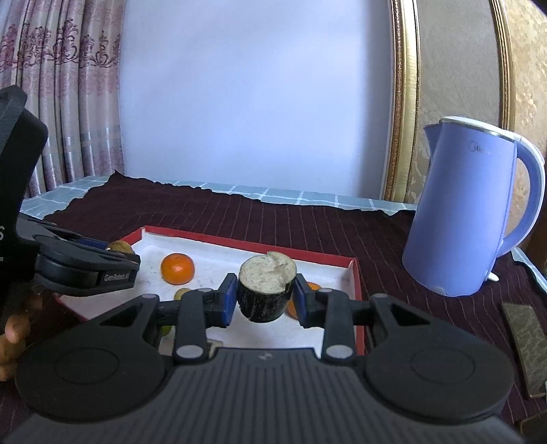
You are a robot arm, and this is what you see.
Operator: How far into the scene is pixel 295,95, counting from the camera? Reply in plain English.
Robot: The depth is 78.3 cm.
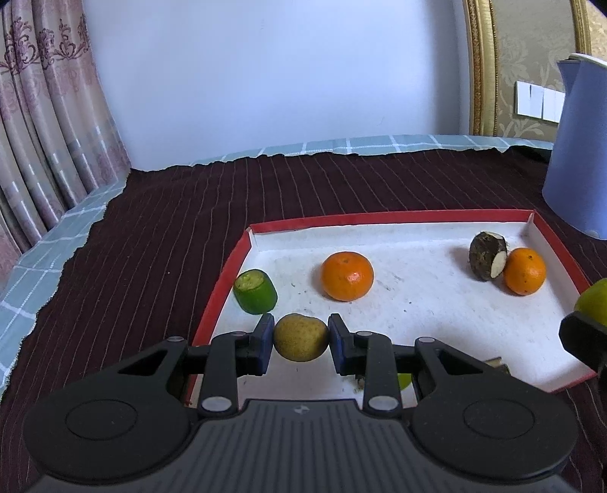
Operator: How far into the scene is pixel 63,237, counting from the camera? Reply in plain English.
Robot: The depth is 46.5 cm.
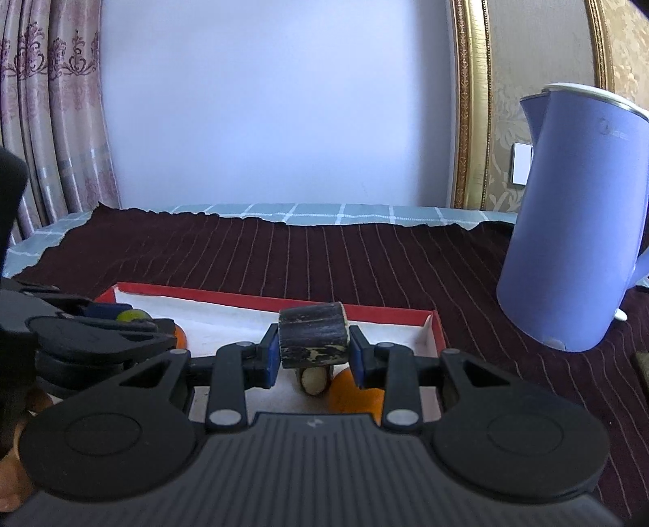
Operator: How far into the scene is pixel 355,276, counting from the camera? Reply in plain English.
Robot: The depth is 33.6 cm.
